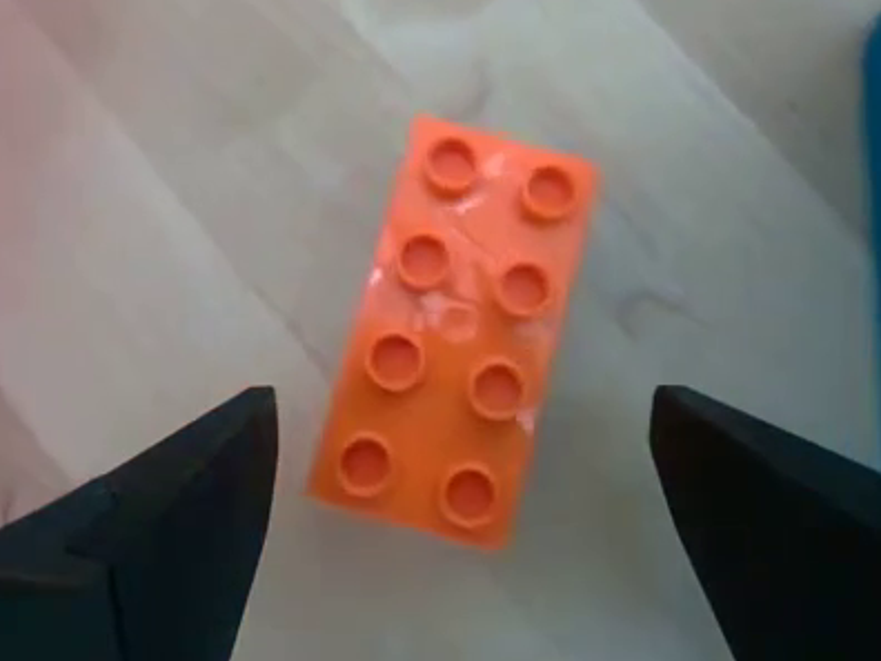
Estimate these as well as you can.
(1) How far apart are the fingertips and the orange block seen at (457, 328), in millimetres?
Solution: 13 mm
